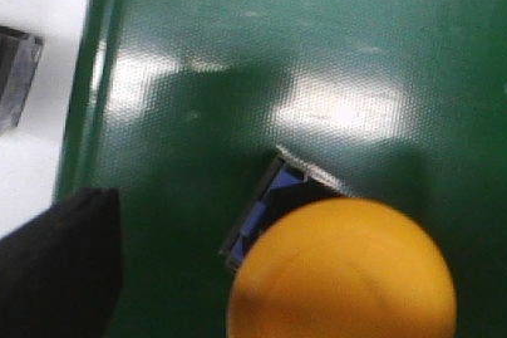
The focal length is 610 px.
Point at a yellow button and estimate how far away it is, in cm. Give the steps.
Location: (344, 304)
Edges: (229, 308), (454, 308)
Size in the image = 454 - 229 = 225 px
True size ≈ 3.9 cm
Depth = focal length × true size / size in the image = 610 × 3.9 / 225 = 10.6 cm
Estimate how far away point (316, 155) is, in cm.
17.3
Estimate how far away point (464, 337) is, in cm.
17.9
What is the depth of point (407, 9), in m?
0.177
